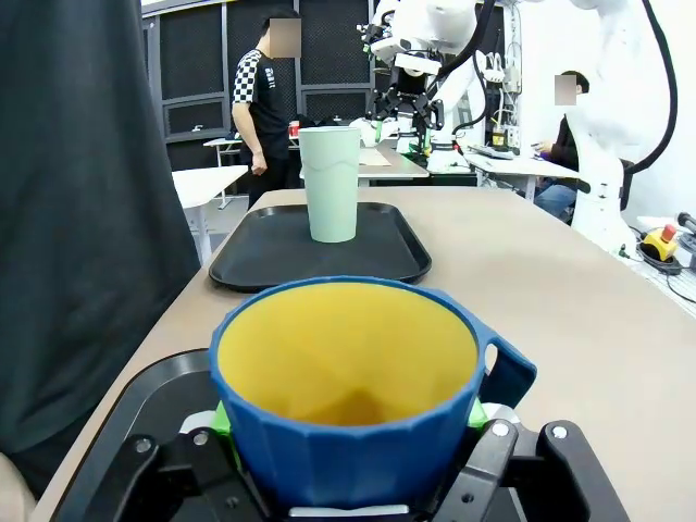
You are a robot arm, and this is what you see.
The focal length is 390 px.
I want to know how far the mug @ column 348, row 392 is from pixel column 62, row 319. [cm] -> Approximately 26.8 cm.
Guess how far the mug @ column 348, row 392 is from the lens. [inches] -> About 5.8 in.
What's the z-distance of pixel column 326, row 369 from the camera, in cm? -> Pixel column 326, row 369 sits about 14.3 cm away.
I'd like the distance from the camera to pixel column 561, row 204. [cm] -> I'd estimate 183.5 cm.
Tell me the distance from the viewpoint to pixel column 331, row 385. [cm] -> The camera is 14.5 cm from pixel column 331, row 385.
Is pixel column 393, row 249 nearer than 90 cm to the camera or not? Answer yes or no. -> Yes.
